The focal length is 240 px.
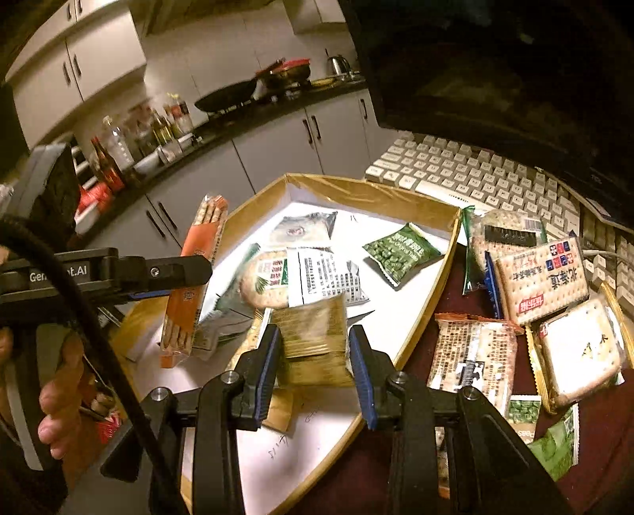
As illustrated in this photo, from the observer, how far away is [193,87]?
0.880 meters

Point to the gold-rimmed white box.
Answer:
(432, 285)

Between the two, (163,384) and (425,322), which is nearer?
(425,322)

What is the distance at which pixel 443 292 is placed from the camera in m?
0.183

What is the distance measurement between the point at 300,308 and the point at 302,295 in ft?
0.127

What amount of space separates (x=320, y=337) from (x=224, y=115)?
120.9 cm

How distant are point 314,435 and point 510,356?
13.1 centimetres

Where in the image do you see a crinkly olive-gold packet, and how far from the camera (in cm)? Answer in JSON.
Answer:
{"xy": [313, 337], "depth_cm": 11.8}

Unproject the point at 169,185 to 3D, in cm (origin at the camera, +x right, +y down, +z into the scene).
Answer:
(-50.6, -28.2, 70.1)

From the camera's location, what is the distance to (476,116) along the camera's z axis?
0.704 ft

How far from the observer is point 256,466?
0.387ft

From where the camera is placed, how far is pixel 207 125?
915mm

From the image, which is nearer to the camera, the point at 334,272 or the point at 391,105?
the point at 334,272

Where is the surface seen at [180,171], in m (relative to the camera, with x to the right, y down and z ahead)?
(-0.467, -0.330, 0.710)

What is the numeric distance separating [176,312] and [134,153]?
1.076 meters

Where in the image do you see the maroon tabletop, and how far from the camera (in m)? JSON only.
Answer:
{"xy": [421, 350], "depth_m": 0.156}

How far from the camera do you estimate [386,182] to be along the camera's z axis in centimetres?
27.3

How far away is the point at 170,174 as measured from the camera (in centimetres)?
68.8

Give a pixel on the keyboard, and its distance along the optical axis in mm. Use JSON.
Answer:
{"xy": [476, 174], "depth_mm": 223}

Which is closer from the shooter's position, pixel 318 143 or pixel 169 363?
pixel 169 363

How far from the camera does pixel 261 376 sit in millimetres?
80
